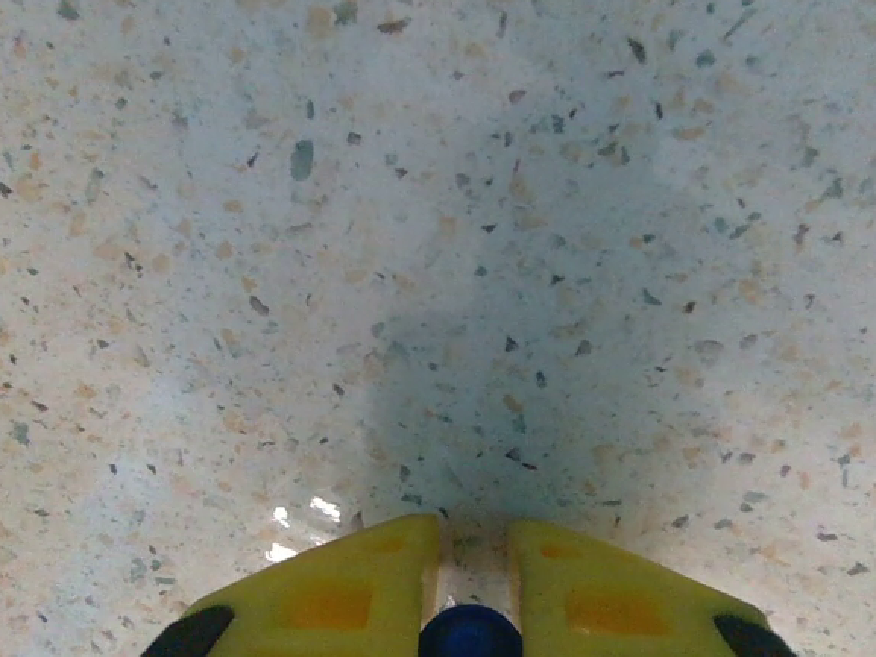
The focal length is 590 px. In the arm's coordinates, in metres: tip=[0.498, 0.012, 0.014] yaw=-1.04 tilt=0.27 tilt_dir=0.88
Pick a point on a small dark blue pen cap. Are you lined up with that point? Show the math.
Small dark blue pen cap: pixel (472, 651)
Where the gripper would land: (471, 546)
Gap right in the image ~ 0.002 m
Gap up in the image ~ -0.007 m
Image right, in the arm's axes = (cos(yaw), sin(yaw)) = (cos(-1.04), sin(-1.04)) = (0.506, -0.862)
Image up, in the arm's axes = (-sin(yaw), cos(yaw)) = (0.862, 0.506)
Move = gap right * image right + gap up * image up = 0.002 * (0.506, -0.862) + (-0.007) * (0.862, 0.506) = (-0.005, -0.005) m
Goal = tip + move = (0.498, 0.012) + (-0.005, -0.005) = (0.493, 0.007) m
Distance to move = sqrt((-0.005)**2 + (-0.005)**2) = 0.007 m
Lined up (within 0.02 m)? 0.007 < 0.02, so yes
